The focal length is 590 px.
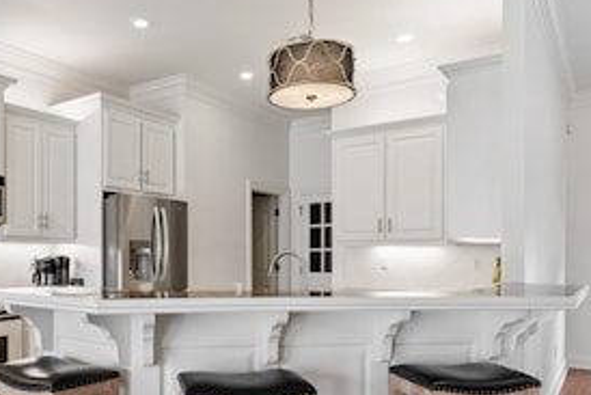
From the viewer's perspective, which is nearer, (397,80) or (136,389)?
(136,389)

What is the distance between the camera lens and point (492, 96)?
13.3ft

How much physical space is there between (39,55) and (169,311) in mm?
3713

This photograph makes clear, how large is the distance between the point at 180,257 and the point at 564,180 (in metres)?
3.59

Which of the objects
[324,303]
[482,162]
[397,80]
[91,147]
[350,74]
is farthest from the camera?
[397,80]

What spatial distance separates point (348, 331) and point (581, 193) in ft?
15.5

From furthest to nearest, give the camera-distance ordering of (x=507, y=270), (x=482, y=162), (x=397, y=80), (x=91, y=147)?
1. (x=397, y=80)
2. (x=91, y=147)
3. (x=482, y=162)
4. (x=507, y=270)

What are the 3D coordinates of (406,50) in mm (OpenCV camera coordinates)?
(858, -1171, 5145)

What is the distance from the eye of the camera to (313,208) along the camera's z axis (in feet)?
22.3

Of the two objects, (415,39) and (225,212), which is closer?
(415,39)

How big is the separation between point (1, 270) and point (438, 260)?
3.74m

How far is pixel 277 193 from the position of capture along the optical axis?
22.0 feet

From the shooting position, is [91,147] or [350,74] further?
[91,147]

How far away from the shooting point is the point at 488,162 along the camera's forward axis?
4.02 m

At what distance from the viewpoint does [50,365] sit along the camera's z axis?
208 centimetres

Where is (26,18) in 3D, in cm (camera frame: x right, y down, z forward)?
(-193, -127, 411)

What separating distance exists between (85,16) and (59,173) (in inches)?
50.6

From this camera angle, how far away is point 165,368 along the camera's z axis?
217cm

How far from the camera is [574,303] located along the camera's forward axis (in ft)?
7.71

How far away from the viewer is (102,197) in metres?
4.71

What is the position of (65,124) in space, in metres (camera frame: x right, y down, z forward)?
(-1.94, -0.60, 4.76)

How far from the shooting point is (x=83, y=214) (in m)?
4.82

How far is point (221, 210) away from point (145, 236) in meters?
1.08
